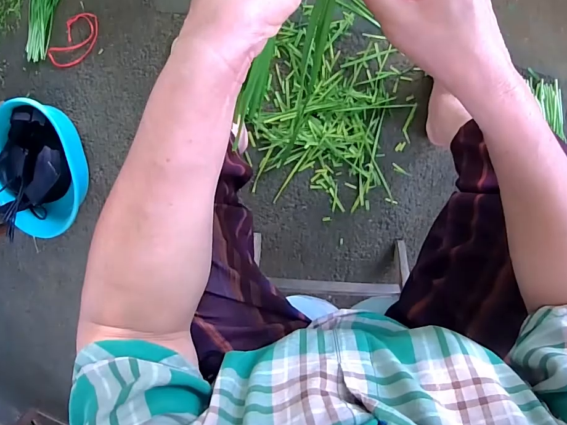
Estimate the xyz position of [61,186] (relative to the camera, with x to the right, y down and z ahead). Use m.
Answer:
(-0.522, -0.045, 0.780)

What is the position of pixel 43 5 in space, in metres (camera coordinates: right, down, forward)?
(-0.566, -0.452, 0.646)

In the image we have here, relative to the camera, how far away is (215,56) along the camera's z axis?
182 mm

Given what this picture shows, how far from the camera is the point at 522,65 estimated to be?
660 millimetres

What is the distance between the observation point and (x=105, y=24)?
2.232 ft

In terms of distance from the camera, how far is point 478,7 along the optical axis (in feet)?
0.579

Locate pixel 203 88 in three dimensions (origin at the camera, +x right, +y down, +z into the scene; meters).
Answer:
(-0.043, -0.065, 0.191)

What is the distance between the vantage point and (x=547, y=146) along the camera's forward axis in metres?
0.196

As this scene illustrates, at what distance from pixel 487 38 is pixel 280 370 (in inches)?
10.34

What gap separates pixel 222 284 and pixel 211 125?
16.4 cm

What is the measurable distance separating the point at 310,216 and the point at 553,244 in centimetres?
60.3

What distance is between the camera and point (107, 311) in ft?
0.771

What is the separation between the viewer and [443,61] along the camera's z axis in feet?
0.636

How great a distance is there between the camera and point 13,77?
2.437ft

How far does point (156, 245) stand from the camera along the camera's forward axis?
0.228m
